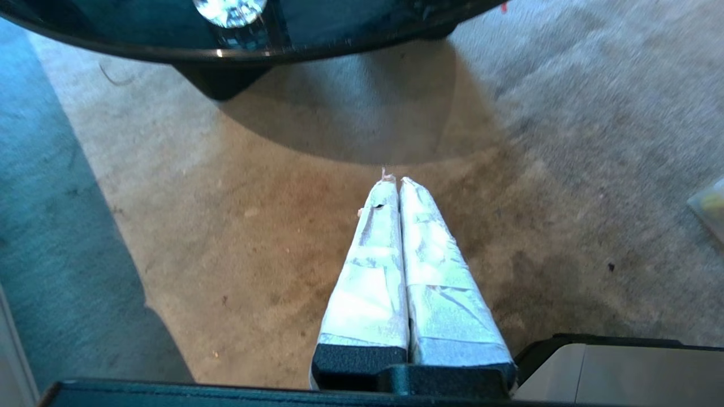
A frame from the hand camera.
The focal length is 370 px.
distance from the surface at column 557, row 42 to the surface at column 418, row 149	42.5 centimetres
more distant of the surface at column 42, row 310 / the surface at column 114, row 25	The surface at column 42, row 310
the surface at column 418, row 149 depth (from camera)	75.3 centimetres
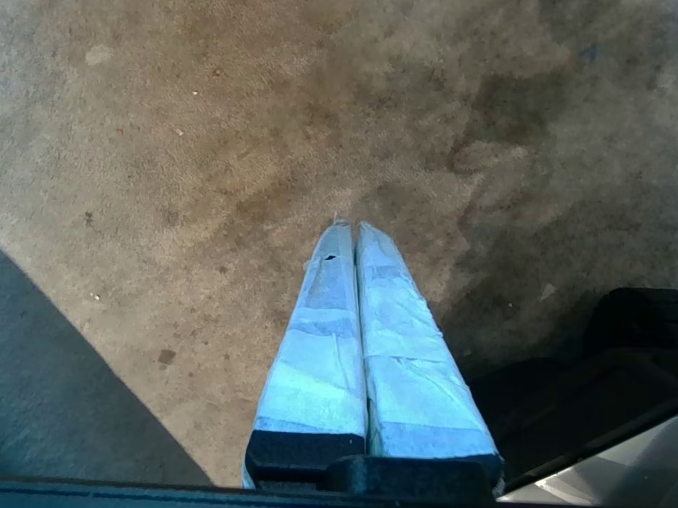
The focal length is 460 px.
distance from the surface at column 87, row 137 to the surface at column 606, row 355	51.9 centimetres
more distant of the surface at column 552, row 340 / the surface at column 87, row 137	The surface at column 552, row 340
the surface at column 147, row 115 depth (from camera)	46.3 centimetres
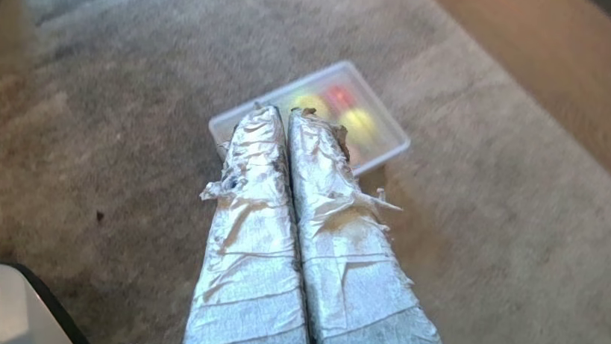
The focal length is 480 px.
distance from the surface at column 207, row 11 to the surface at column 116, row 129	29.9 centimetres
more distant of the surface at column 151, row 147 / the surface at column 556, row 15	The surface at column 556, row 15
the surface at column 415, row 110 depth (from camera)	88.2 centimetres
